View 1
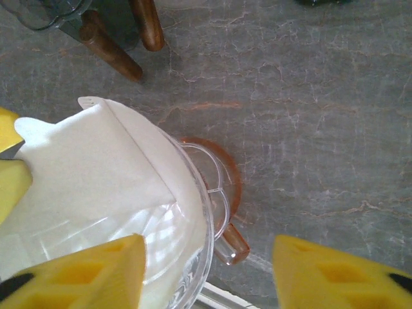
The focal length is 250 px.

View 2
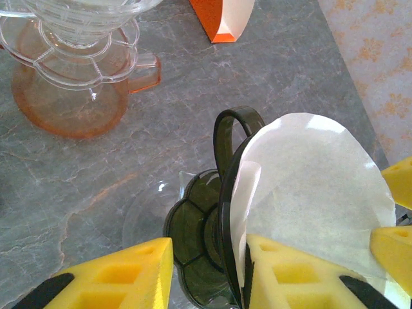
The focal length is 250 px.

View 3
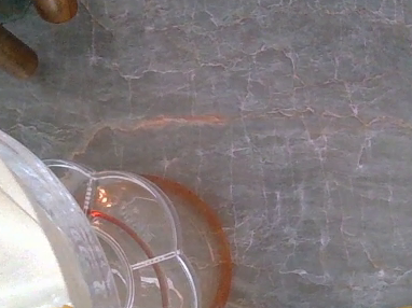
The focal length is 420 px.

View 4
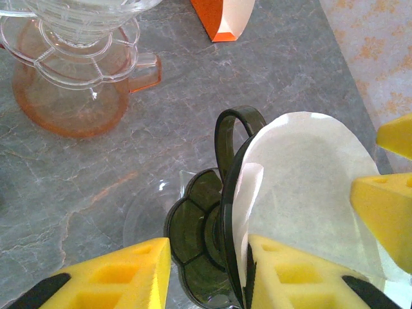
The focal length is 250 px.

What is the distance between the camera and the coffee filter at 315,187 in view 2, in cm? 13.8 cm
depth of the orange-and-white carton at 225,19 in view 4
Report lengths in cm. 38.1 cm
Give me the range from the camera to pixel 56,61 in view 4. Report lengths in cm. 17.6 cm
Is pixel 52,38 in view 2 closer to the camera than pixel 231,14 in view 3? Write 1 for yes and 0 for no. 1
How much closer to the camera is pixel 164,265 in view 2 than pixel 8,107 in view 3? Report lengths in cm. 19.6 cm
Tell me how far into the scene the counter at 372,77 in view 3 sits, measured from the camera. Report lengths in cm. 23.1 cm
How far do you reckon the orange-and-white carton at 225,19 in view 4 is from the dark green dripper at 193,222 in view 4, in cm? 33.2 cm
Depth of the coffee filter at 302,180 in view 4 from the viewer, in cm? 13.7 cm
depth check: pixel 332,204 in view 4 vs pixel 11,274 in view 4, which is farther Pixel 11,274 in view 4
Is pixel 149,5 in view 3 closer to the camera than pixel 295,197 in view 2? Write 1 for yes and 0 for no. 0
